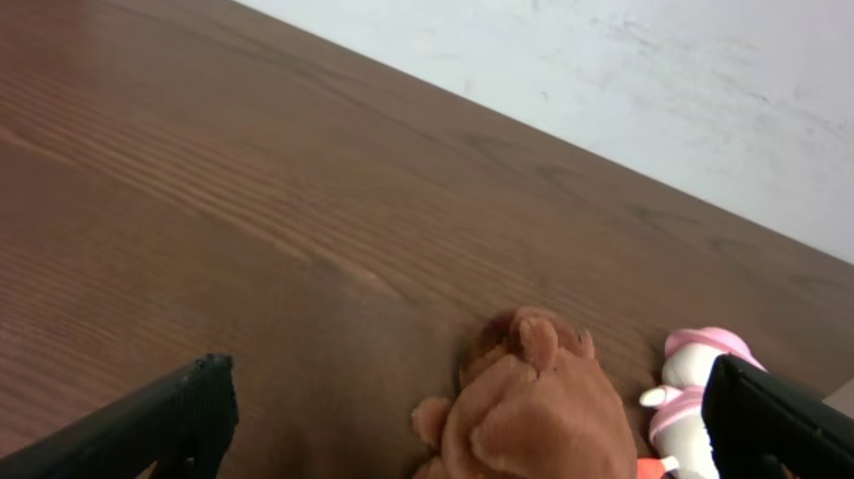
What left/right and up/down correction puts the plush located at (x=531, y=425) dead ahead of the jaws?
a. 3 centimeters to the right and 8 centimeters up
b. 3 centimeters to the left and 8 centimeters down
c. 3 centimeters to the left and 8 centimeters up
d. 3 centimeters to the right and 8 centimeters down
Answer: d.
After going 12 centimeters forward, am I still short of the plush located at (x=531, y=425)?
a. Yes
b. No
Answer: b.
